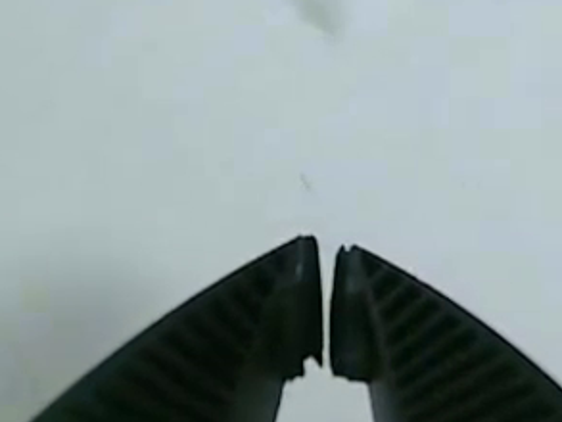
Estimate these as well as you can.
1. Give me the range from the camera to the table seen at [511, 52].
around 19.8 centimetres
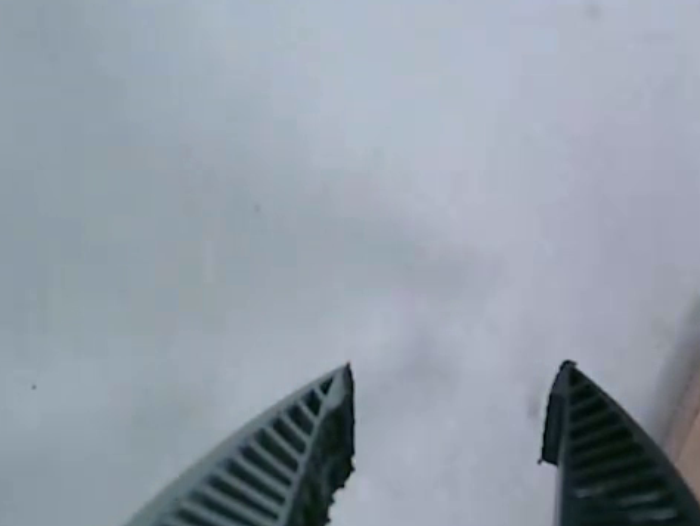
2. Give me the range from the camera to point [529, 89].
around 16.6 centimetres
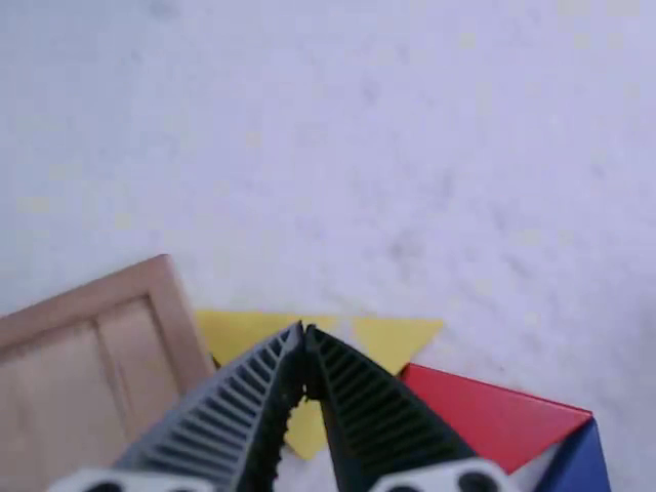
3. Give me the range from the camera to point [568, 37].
around 19.2 centimetres
